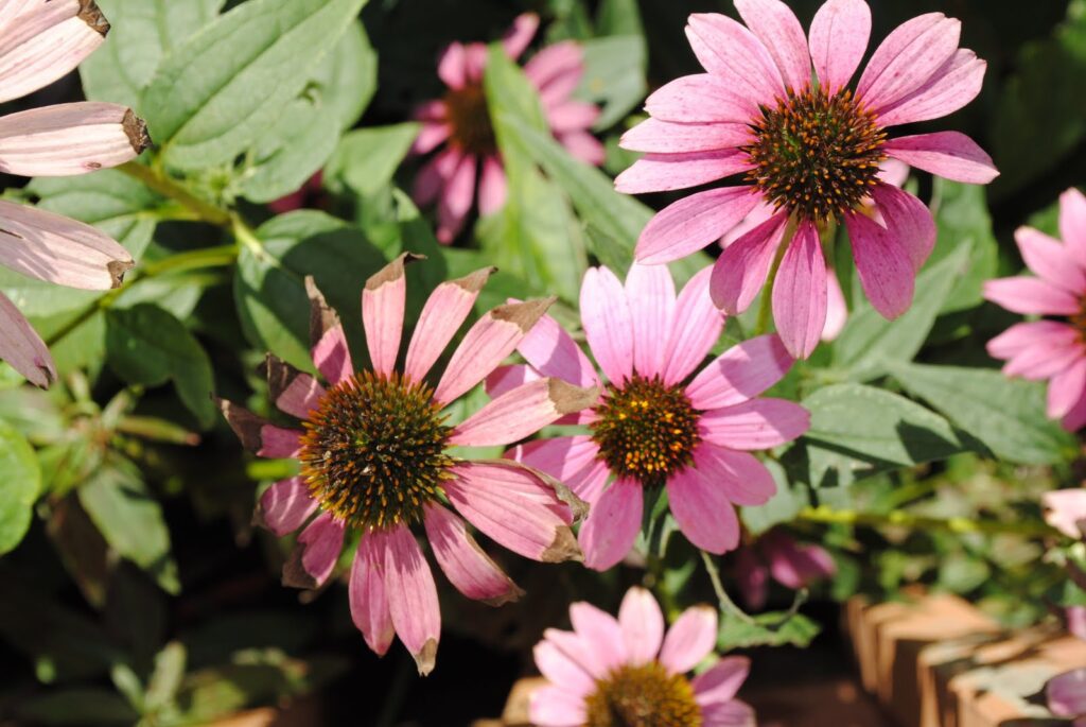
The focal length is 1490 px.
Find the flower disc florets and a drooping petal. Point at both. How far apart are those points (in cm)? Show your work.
Flower disc florets: pixel (375, 450), depth ≈ 31.0 cm
Drooping petal: pixel (693, 224), depth ≈ 29.0 cm
Gap across the image ≈ 7.8 cm
Depth gap = 31.0 − 29.0 = 2.0 cm
Straight-line distance = √(gap across the image² + depth gap²) = √(7.8² + 2.0²) = 8.1 cm
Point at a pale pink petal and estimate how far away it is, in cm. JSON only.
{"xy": [412, 596], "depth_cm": 30.2}
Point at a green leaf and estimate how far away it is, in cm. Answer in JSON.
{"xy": [993, 410], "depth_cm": 36.0}
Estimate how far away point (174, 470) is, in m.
0.411
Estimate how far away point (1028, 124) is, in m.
0.451
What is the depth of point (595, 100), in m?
0.451
